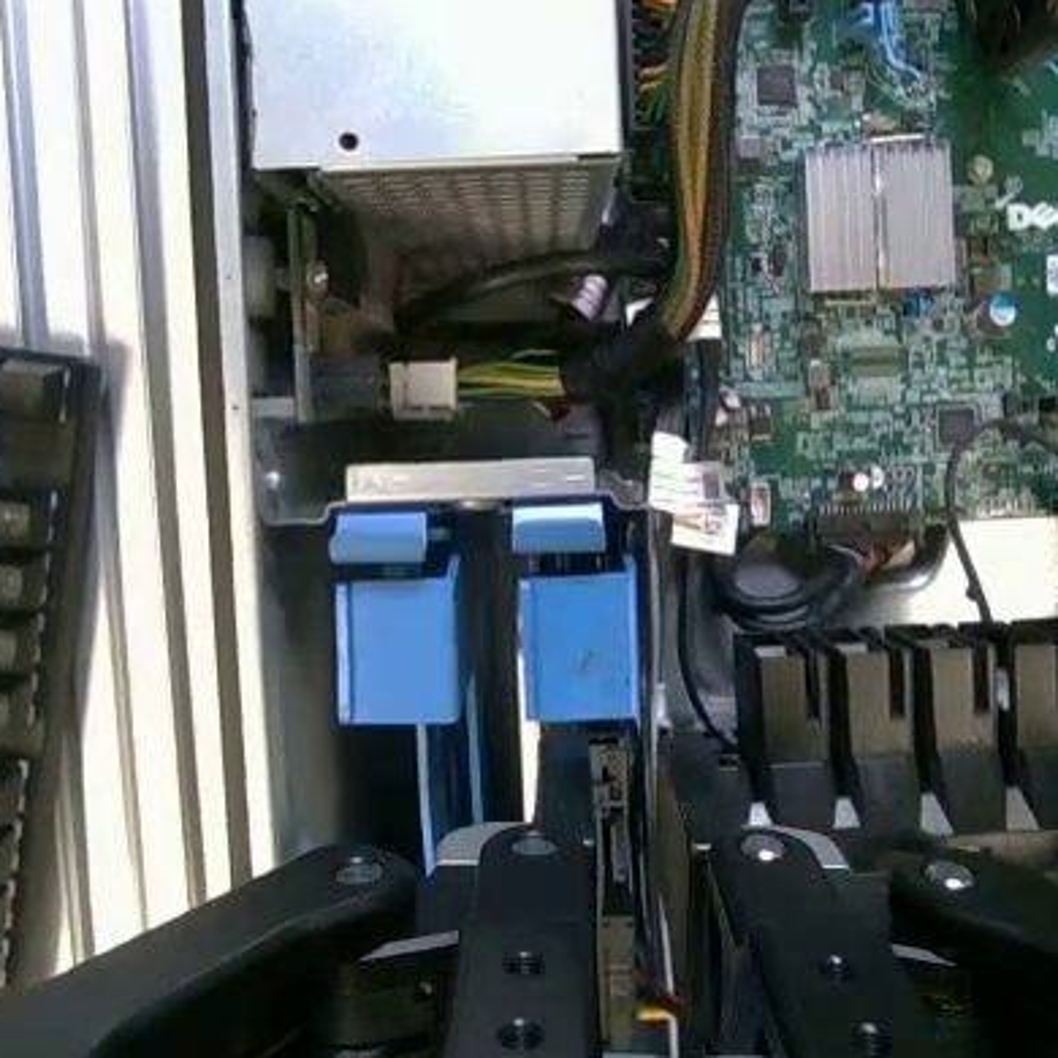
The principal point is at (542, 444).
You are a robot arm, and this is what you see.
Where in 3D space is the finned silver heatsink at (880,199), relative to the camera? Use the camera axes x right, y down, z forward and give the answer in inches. (4.0, -2.9, 12.5)
